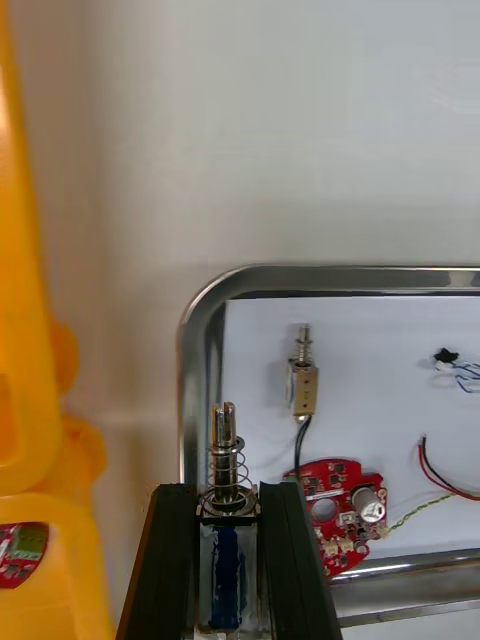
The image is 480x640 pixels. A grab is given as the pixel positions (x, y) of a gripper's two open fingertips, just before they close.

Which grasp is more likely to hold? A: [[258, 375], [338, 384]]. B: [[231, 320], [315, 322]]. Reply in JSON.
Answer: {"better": "A", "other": "slips"}

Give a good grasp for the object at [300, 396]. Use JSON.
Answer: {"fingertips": [[269, 368], [330, 369]]}

